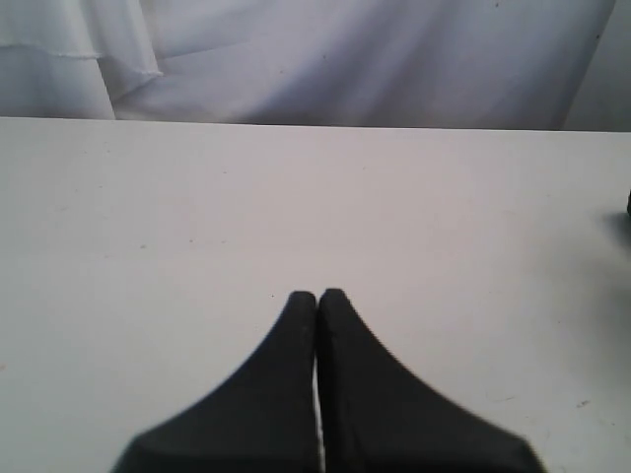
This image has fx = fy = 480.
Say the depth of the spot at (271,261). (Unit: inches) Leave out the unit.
17.0
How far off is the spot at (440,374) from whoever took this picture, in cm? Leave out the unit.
33.4
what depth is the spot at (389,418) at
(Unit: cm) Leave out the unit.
6.3
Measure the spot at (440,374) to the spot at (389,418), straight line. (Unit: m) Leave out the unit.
0.294
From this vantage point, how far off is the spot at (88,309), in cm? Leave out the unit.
38.0
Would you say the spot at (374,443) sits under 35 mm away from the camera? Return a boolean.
False
